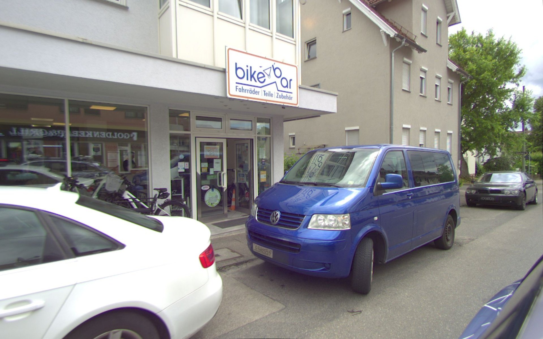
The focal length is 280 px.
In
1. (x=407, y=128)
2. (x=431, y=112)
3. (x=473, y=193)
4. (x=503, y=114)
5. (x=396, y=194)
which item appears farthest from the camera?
(x=503, y=114)

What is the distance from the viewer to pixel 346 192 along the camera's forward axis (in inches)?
137

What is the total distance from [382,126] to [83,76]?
1131 centimetres

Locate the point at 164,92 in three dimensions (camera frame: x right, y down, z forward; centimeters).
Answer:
(-199, -136, 540)

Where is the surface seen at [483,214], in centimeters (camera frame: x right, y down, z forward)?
(707, 153, 922)

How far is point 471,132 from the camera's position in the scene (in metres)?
27.4

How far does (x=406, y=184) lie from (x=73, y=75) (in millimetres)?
5012

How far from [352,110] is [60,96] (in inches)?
456

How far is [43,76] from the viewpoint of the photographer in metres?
4.12

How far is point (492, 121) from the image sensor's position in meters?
25.5

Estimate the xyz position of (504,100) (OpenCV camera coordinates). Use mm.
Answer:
(25013, -6718, 29663)

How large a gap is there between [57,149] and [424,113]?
22237 millimetres

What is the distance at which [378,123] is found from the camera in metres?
12.5

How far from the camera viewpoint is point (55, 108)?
7804 millimetres

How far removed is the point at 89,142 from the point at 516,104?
3505 centimetres

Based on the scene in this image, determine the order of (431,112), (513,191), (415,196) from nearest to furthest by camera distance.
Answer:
(415,196) < (513,191) < (431,112)

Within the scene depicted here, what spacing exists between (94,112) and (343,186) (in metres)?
8.19

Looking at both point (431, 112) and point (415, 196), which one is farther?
point (431, 112)

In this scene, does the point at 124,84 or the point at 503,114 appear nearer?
the point at 124,84

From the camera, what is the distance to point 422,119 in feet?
46.4

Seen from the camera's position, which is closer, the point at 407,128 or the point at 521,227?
the point at 521,227

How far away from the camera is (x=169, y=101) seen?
6204 millimetres

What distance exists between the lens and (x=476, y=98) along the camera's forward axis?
26.7m
